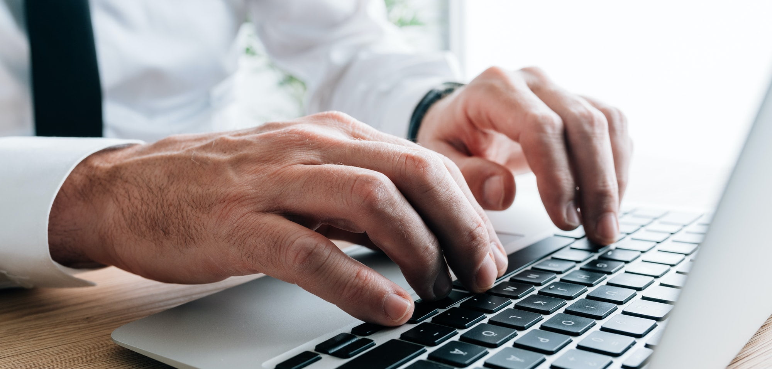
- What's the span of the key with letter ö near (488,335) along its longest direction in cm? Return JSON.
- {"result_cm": 1.5}
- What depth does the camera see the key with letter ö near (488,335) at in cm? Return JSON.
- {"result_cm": 19.4}
